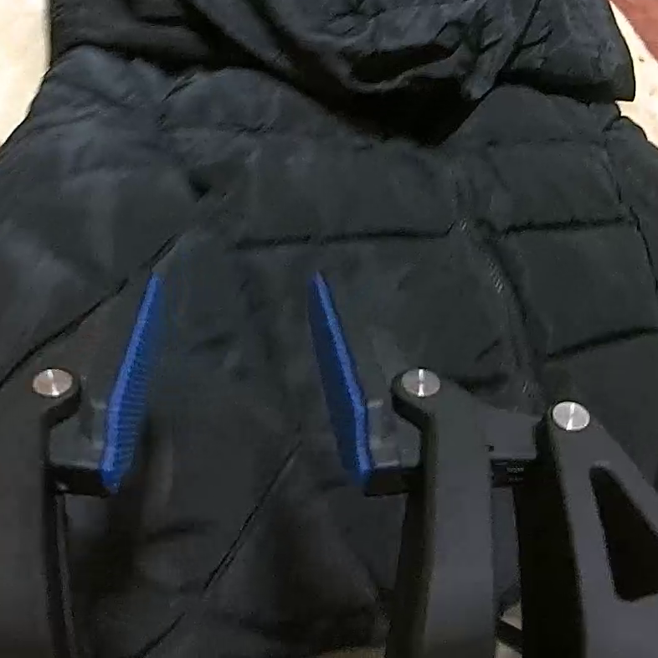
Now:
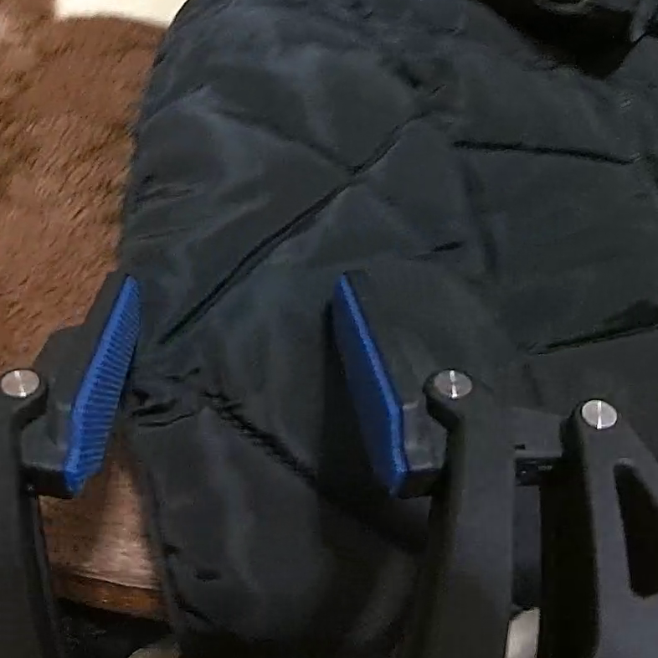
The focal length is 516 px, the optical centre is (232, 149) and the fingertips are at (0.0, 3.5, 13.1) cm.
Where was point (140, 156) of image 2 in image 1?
out of view
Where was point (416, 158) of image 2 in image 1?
[187, 266]
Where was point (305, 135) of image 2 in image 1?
[81, 256]
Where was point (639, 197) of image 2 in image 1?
[457, 266]
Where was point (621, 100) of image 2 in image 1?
[451, 167]
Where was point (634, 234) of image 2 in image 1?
[448, 306]
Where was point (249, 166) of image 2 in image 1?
[32, 288]
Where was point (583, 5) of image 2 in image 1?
[401, 79]
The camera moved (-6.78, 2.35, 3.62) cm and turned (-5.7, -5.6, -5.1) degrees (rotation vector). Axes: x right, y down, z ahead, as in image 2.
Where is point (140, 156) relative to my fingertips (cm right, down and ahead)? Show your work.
Match in image 1: out of view, so can't triangulate
Estimated depth ≈ 16.4 cm
Right of the camera = (x - centre x) · depth / focal length = (140 - 232) · 16.4 / 516 = -2.9 cm
Down from the camera = (y - centre y) · depth / focal length = (156 - 149) · 16.4 / 516 = 0.2 cm
Offset = (right, down, depth) - fingertips = (-2.9, 0.2, 16.4) - (0.0, 3.5, 13.1) = (-2.9, -3.3, 3.3) cm
Between the fingers? no
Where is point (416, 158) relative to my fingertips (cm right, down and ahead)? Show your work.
Match in image 1: (187, 266)
Lens distortion: small
Corrected for the turn = (187, 266) rotated by (5.7, 5.6, 5.1) degrees = (230, 211)
Disparity in x = 230 - 416 = -186 px
Pixels from centre = 230 - 232 = -2 px
Depth = (focal length · move right - pixels from centre · move ahead) / disparity = (516 · (-6.78) - (-2) · 3.62) / (-186) = (-3498.48 - (-7.24)) / (-186) = -3491.24 / (-186) = 18.8 cm
Right of the camera ≈ 7.0 cm
Down from the camera ≈ 0.3 cm
Offset = (right, down, depth) - fingertips = (7.0, 0.3, 18.8) - (0.0, 3.5, 13.1) = (7.0, -3.2, 5.7) cm
Between the fingers? no
